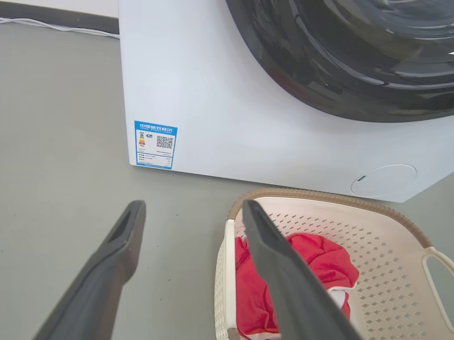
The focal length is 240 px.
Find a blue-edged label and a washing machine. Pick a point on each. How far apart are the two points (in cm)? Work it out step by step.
Blue-edged label: at (155, 135), depth ≈ 38.2 cm
Washing machine: at (332, 96), depth ≈ 27.5 cm
Offset across the image ≈ 22.4 cm
Depth offset = 38.2 - 27.5 = 10.7 cm
Distance = √(offset across the image² + depth offset²) = √(22.4² + 10.7²) = 24.8 cm
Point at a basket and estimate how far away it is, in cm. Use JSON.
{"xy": [400, 321], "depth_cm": 31.8}
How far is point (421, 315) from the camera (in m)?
0.297
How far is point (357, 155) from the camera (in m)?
0.393
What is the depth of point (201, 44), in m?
0.259
